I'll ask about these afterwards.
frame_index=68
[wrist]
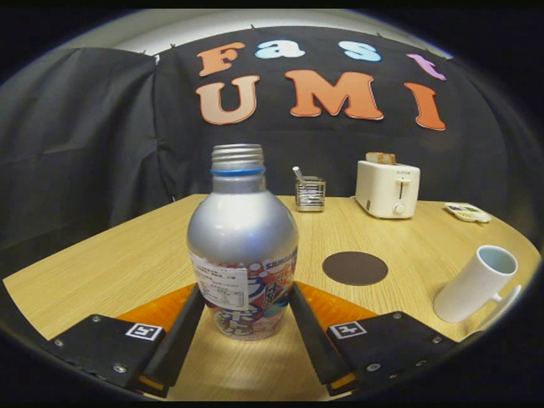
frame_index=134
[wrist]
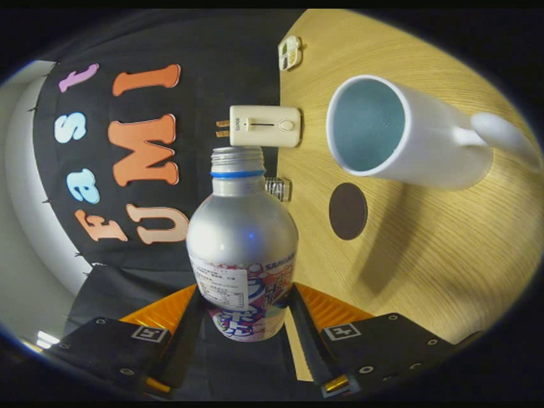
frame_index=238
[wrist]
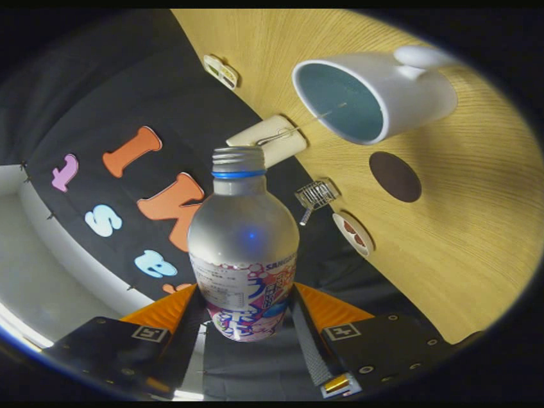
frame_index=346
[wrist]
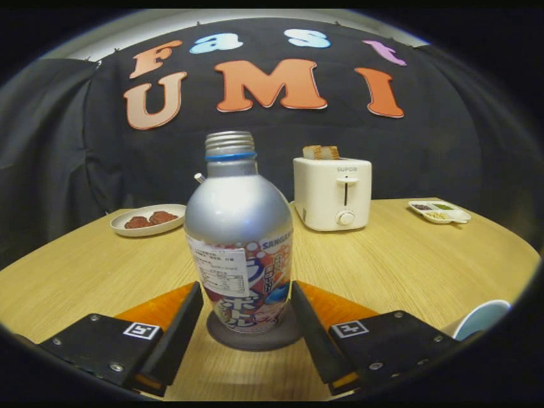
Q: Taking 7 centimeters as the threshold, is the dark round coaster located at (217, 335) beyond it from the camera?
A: yep
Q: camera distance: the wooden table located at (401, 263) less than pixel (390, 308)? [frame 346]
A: nope
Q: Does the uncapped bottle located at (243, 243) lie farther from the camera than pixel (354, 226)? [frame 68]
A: nope
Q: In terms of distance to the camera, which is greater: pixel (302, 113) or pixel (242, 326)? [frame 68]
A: pixel (302, 113)
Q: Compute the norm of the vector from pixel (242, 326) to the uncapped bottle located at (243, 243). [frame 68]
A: 8.2 centimeters
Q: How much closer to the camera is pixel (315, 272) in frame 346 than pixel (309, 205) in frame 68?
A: 28.7 centimeters
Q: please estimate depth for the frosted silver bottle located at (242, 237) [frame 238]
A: 9.5 centimeters
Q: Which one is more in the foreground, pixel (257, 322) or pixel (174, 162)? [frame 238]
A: pixel (257, 322)
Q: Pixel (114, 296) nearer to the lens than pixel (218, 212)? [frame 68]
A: nope
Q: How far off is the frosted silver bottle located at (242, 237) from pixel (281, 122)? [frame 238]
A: 38.6 centimeters
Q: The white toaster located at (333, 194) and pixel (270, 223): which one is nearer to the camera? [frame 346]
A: pixel (270, 223)
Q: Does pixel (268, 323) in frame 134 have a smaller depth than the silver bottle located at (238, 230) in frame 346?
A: nope
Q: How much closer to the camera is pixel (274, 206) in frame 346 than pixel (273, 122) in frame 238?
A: 30.6 centimeters
